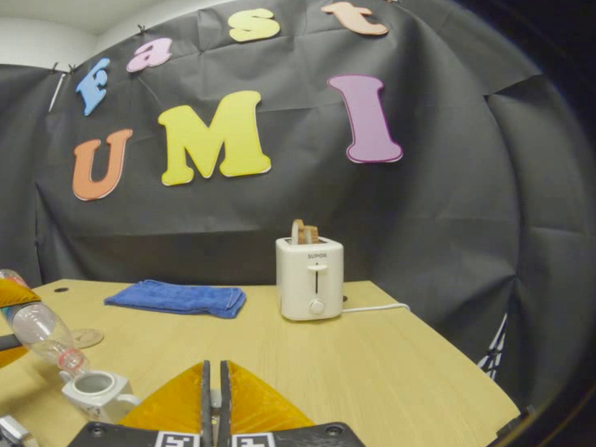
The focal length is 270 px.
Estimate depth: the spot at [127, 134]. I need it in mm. Roughly 765 mm.
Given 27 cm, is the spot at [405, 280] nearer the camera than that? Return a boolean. False
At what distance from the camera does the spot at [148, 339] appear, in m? The camera is 0.346 m from the spot at [148, 339].
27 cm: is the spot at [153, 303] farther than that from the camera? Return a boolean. True
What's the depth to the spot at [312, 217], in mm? 682 mm or so.
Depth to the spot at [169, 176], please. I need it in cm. The spot at [169, 176] sits about 73.7 cm away.
